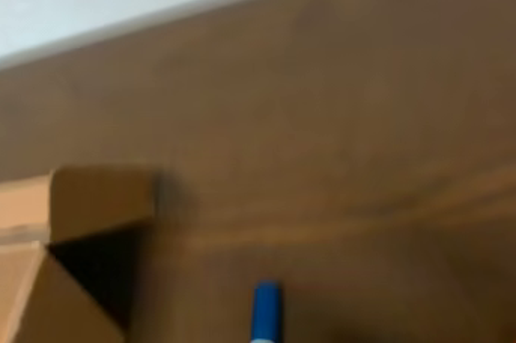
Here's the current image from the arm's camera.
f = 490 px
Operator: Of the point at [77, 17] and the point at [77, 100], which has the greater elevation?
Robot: The point at [77, 17].
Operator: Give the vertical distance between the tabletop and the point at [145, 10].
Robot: Approx. 2.3 cm.
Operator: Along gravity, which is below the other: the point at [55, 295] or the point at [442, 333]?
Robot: The point at [442, 333].
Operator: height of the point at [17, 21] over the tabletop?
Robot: Approx. 4.9 cm.
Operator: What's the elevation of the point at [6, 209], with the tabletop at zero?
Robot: Approx. 1.8 cm.
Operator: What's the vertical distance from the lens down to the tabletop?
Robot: Approx. 25.8 cm.
